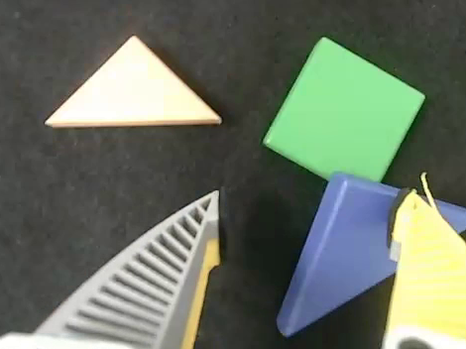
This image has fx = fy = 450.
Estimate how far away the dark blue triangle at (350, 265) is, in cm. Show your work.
Physical size ≈ 2.4 cm
Opposite edges: (304, 248), (385, 278)
Apparent size = sqrt((385 - 304)^2 + (278 - 248)^2) = 86 px
Distance = focal length * physical size / apparent size = 450 * 2.4 / 86 = 12.6 cm
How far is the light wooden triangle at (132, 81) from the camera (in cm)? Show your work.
Physical size ≈ 2.5 cm
Opposite edges: (131, 37), (133, 125)
Apparent size = sqrt((133 - 131)^2 + (125 - 37)^2) = 88 px
Distance = focal length * physical size / apparent size = 450 * 2.5 / 88 = 12.8 cm
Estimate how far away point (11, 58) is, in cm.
13.2
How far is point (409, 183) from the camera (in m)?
0.13
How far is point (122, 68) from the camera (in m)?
0.13
